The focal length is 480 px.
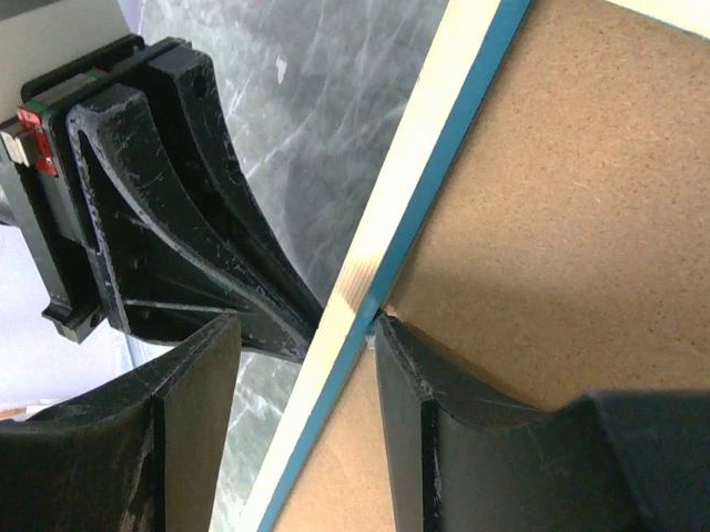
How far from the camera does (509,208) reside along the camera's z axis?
118 mm

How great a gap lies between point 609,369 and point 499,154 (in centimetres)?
5.4

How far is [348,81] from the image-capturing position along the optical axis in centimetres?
17.9

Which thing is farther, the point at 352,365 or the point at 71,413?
the point at 352,365

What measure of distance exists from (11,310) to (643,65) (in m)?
0.749

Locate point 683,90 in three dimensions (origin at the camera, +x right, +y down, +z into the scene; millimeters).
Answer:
(56, -30, 85)

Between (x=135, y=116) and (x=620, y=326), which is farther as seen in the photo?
(x=135, y=116)

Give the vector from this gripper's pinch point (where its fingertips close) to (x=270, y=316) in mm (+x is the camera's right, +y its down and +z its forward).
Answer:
(-17, 1, 31)

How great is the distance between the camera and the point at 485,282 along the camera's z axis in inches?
4.95

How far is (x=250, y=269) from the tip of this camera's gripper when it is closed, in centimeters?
3.7

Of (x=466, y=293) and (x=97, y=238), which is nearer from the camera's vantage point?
(x=466, y=293)

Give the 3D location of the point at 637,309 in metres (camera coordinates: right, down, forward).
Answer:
(0.056, 0.009, 0.098)

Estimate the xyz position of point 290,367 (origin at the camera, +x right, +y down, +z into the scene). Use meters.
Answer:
(-0.033, 0.051, 0.242)

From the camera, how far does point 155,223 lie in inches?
5.72

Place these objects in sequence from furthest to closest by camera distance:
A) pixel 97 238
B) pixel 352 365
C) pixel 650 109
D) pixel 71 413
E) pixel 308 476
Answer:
pixel 308 476 > pixel 352 365 > pixel 97 238 > pixel 650 109 > pixel 71 413

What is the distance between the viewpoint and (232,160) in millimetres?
177

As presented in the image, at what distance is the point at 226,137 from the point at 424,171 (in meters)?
0.081

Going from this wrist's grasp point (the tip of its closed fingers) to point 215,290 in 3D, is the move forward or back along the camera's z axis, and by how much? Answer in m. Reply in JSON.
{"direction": "forward", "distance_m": 0.029}

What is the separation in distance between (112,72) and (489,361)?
137 millimetres

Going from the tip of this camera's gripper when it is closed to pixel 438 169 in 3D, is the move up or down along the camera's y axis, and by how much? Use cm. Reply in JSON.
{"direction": "up", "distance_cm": 4.4}

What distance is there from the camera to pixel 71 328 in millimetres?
173

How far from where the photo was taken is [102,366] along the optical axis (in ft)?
2.568

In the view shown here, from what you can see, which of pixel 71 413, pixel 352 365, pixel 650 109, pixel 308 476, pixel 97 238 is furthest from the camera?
pixel 308 476

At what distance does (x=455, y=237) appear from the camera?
133 millimetres

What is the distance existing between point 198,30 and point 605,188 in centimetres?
30.1

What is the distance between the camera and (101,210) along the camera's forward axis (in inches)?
5.69
